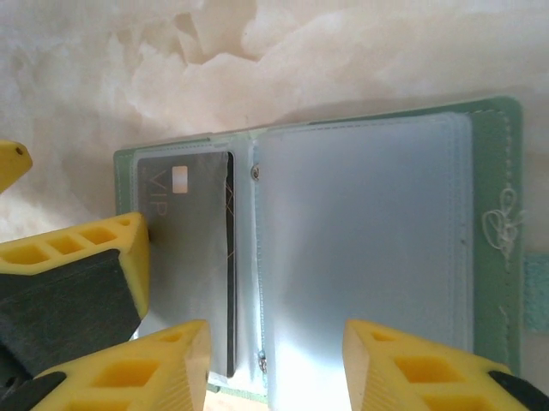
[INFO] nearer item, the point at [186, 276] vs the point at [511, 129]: The point at [511, 129]
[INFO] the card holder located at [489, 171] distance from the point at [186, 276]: 11.3 centimetres
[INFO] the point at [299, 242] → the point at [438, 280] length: 4.3 centimetres
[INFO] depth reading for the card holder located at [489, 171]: 9.1 centimetres
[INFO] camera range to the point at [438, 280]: 9.4 centimetres
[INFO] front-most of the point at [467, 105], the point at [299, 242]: The point at [467, 105]
